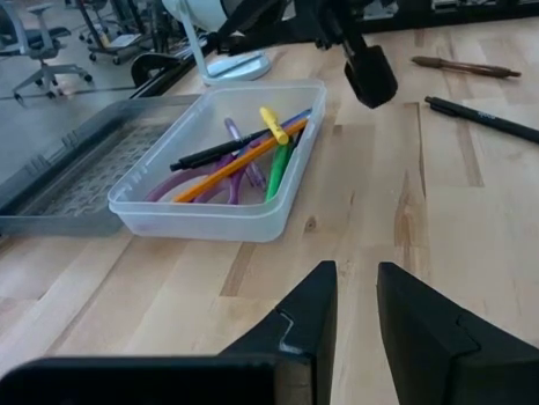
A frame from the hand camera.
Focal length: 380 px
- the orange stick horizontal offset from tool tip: Left 99 millimeters.
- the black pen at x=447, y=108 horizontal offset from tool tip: Right 114 millimeters.
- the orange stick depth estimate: 288 millimeters.
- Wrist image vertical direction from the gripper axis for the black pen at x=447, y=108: Up.
